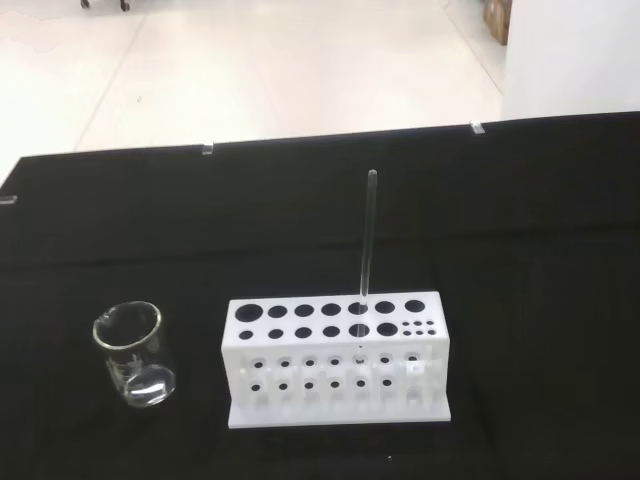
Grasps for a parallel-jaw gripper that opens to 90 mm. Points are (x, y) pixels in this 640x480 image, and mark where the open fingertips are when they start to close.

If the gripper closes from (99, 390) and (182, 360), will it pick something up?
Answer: No

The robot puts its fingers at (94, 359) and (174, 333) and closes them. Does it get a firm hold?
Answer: Yes

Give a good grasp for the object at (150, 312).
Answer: [[90, 359], [175, 328]]

